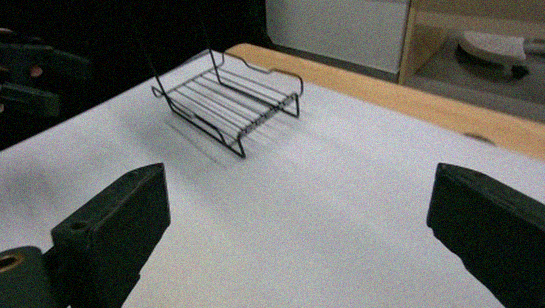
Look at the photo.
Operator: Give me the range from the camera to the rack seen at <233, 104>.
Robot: It's roughly 464 millimetres from the lens.
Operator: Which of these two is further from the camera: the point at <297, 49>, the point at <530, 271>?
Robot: Probably the point at <297, 49>.
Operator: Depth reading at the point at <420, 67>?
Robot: Close to 1593 millimetres.
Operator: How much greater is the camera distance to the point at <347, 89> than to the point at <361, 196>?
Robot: It's 182 millimetres farther away.
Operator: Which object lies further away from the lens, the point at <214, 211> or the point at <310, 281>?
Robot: The point at <214, 211> is the more distant one.
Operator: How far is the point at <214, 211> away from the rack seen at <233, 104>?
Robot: ~211 millimetres
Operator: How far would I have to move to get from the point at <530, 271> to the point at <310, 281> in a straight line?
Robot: Approximately 199 millimetres.
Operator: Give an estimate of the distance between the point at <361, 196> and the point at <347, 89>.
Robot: approx 242 millimetres
